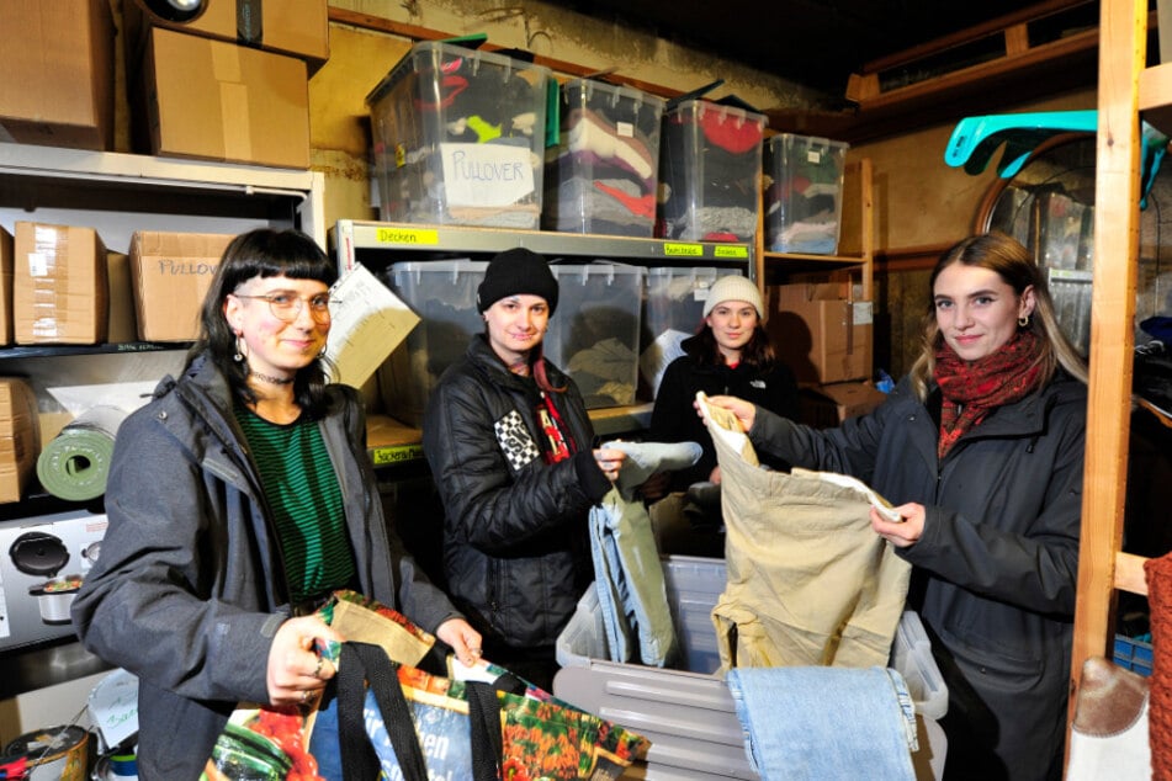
the rolled green yoga mat at column 80, row 455 broader than 0.071 m Yes
The paper note on shelf at column 364, row 325 or the red patterned scarf at column 982, row 384, farther from camera? The paper note on shelf
What's the real length of the cardboard box with writing at column 221, row 102, longest dimension? No need to be exact. Approximately 0.4 m
Please tell me the depth of the rolled green yoga mat at column 80, row 455 as seen from the camera. No need to be exact. Approximately 1.5 m
Let me know the depth of the clear-framed eyeglasses at column 295, row 306. No need to be exact. Approximately 1.1 m
Can the hand, opened 0.4 m, get around the paper note on shelf at column 364, row 325? Yes
narrower than 0.7 m, the plastic storage bin at column 460, row 137? Yes
